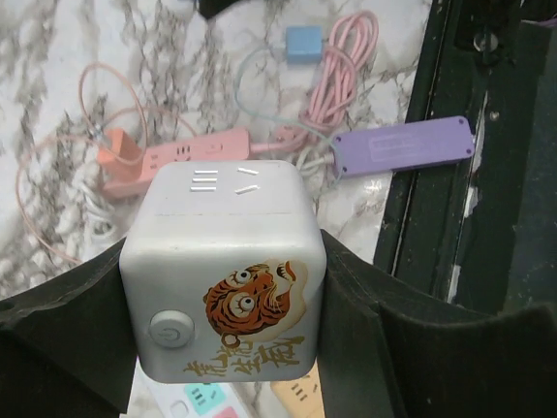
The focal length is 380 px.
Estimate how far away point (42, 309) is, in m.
0.070
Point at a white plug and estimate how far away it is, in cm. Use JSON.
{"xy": [224, 258], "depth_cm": 10.0}
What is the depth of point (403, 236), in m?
0.448
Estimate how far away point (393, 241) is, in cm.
44.7
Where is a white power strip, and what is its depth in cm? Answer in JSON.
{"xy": [179, 401], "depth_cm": 39.3}
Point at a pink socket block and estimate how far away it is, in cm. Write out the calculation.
Pixel: (226, 145)
Endpoints: (104, 184), (248, 136)
Size in the image = sqrt((248 - 104)^2 + (184 - 136)^2) = 152 px
Physical size: about 17.1 cm
Depth = focal length * physical size / size in the image = 380 * 17.1 / 152 = 42.8 cm
